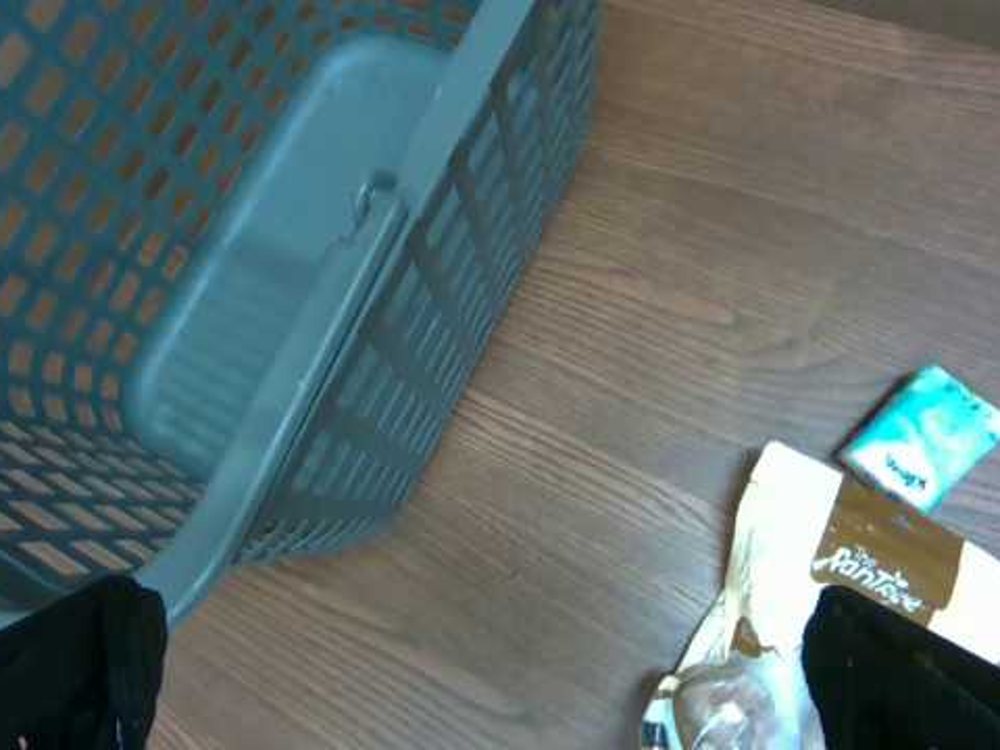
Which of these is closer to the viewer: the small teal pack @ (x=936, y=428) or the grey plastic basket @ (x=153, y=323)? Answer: the small teal pack
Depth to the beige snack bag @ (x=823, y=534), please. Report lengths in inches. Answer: approx. 14.1 in
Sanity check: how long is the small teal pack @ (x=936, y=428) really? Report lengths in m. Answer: approx. 0.075 m
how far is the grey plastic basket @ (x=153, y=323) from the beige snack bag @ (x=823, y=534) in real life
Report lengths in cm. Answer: approx. 45.3 cm
